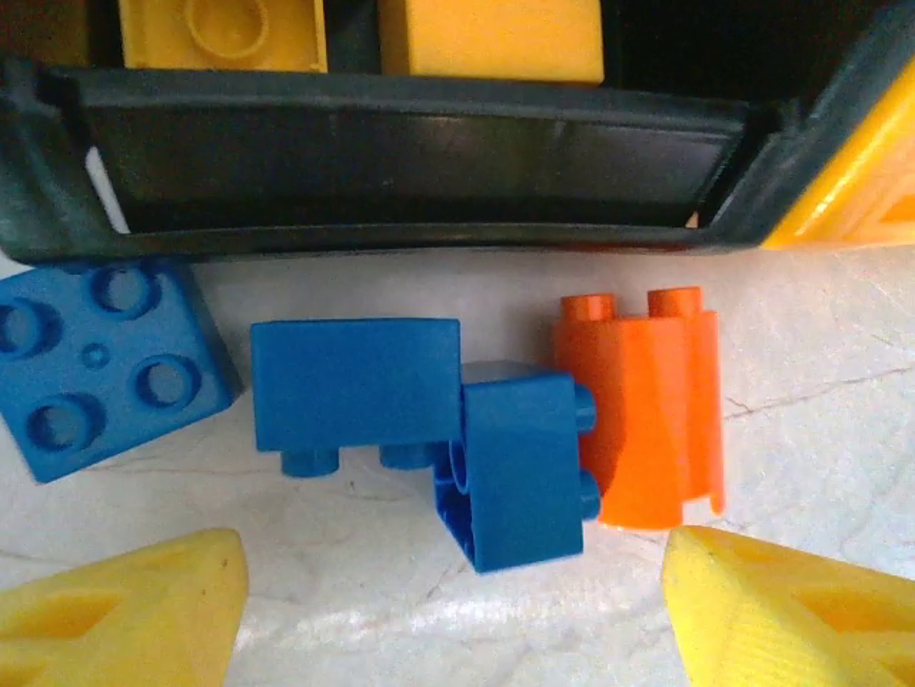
Operator: What two moves in the plane at right angles to the fingers would put the TCP in line with the long blue lego at 338,382?
a) left by 0.02 m, then up by 0.03 m b) left by 0.02 m, then down by 0.03 m
Robot: a)
Operator: Please say if the small blue studded plastic brick at 116,361 is on the left or right of the tool.
a) left b) right
Robot: a)
Operator: The small blue studded plastic brick at 116,361: how far in front of the fingers, along the direction the hand points, in m? Round it.
Robot: 0.01 m
Operator: by how far is the small blue studded plastic brick at 116,361 above or below the gripper axis in the wrist cam image
a) up by 0.03 m b) down by 0.03 m
Robot: a)
